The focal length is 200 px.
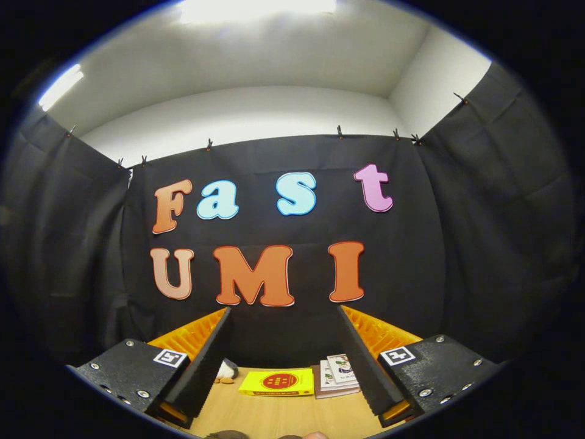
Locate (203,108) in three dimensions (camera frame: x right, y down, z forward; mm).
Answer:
(-991, -1477, 1788)

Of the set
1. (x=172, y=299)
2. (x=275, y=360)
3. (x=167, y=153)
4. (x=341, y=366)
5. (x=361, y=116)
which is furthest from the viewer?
(x=361, y=116)

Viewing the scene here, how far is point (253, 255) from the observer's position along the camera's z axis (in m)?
0.86

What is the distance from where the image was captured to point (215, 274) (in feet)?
2.81

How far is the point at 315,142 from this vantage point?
39.77 inches

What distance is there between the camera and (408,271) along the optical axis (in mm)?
768

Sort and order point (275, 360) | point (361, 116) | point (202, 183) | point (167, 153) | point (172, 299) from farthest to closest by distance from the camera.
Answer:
1. point (361, 116)
2. point (167, 153)
3. point (202, 183)
4. point (172, 299)
5. point (275, 360)

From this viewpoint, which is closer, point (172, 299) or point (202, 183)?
point (172, 299)

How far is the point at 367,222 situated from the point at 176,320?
1.13m

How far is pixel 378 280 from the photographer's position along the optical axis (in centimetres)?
77.9

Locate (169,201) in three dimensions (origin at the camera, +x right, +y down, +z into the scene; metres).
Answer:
(-0.715, -0.129, 1.011)

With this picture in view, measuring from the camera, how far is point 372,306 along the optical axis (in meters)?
0.75

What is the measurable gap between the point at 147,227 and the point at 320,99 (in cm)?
226.7

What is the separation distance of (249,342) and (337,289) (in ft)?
1.64

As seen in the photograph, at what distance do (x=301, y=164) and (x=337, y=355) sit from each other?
39.98 inches

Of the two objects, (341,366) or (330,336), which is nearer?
(341,366)

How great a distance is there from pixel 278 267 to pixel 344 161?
667 millimetres

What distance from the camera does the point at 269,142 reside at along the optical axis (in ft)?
3.42

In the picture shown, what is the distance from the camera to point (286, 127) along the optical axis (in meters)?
1.75

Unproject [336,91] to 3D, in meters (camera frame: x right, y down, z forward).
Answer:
(0.578, -1.879, 2.017)

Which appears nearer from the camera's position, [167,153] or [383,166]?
[383,166]

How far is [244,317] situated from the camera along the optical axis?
0.78 metres

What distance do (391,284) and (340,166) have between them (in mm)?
686
